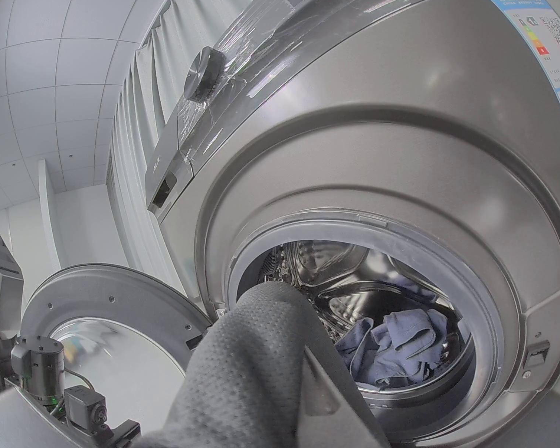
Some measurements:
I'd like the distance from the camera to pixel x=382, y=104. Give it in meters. The camera is 0.096 m from pixel x=382, y=104.
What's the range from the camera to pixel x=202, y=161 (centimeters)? Roughly 20.6 cm from the viewpoint.
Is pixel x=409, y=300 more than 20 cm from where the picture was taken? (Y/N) Y
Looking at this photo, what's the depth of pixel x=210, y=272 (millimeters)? Pixel x=210, y=272 sits about 281 mm away.
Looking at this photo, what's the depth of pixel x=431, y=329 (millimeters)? I'd estimate 252 mm.
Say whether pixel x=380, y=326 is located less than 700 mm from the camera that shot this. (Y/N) Y
